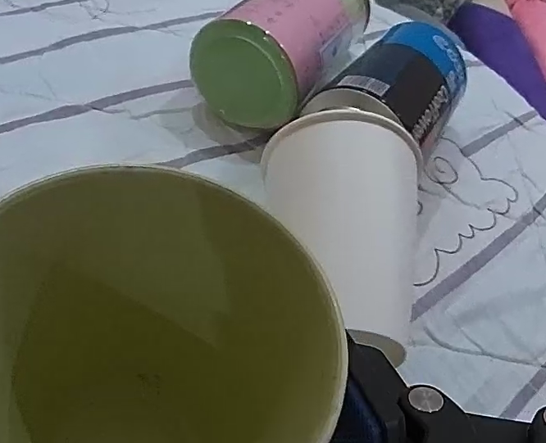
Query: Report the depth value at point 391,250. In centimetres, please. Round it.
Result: approx. 18 cm
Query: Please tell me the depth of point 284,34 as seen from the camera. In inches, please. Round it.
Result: approx. 9 in
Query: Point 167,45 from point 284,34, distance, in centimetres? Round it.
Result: approx. 11 cm
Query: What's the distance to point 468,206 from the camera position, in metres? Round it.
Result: approx. 0.28 m
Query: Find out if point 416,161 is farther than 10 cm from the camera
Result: yes
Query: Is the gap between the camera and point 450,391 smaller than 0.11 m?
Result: no
